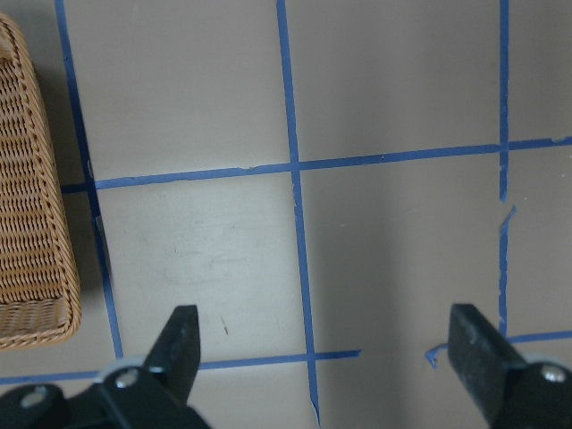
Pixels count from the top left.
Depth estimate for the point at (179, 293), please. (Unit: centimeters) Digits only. 51.1
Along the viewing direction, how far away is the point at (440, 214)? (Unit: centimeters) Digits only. 49.3
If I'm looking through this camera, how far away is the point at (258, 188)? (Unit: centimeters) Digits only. 48.8
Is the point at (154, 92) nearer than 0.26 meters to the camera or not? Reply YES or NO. NO
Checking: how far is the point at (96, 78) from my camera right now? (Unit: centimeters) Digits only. 46.5
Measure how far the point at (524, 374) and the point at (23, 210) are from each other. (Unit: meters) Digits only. 0.525
